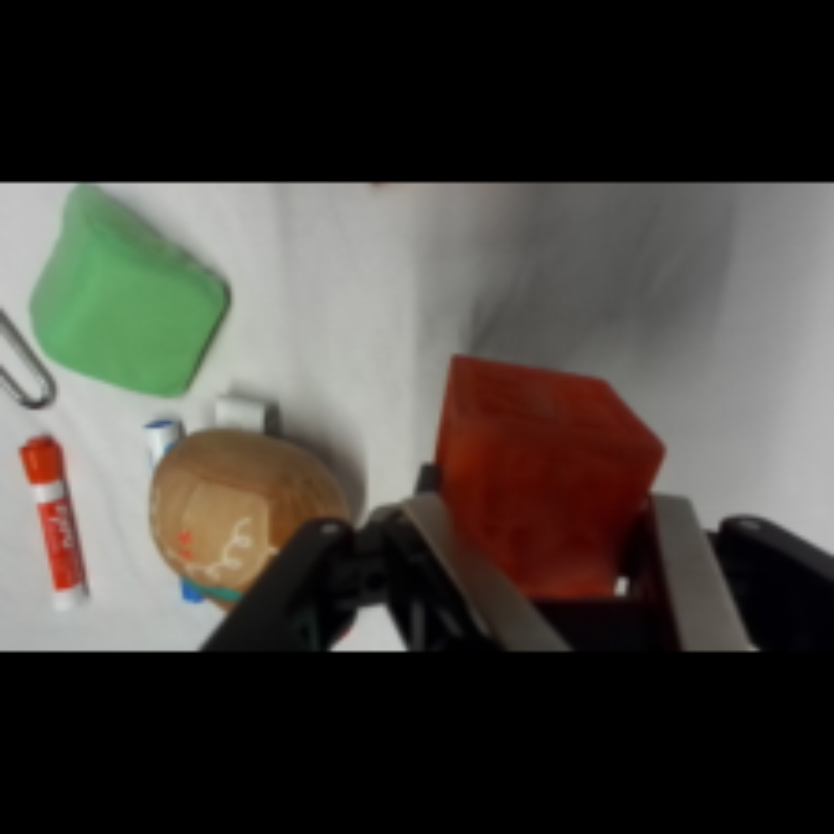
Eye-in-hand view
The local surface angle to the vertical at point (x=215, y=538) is 80 deg.
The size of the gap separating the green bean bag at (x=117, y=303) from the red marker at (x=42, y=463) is 8.0 cm.
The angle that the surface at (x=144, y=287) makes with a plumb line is 50 deg.
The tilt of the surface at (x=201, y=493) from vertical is 51 deg.
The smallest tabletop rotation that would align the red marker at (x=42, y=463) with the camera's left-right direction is 89 deg.
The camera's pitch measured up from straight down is 16 deg.
